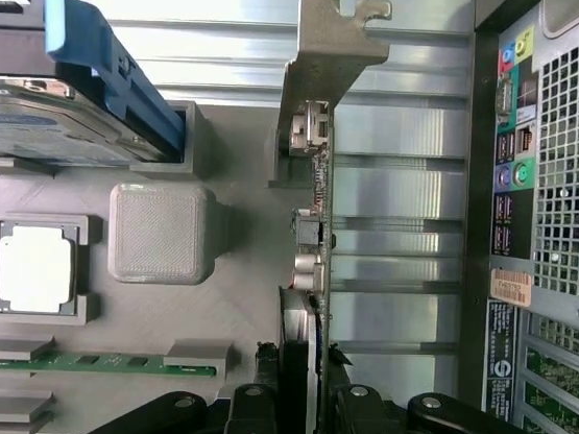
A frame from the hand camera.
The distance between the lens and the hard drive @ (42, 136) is 16.1 cm.
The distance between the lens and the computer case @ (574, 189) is 18.3 cm.
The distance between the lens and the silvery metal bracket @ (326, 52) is 10.6 cm.
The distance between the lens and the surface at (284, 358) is 12.7 cm.
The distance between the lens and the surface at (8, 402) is 23.3 cm.
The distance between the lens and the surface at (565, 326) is 18.4 cm.
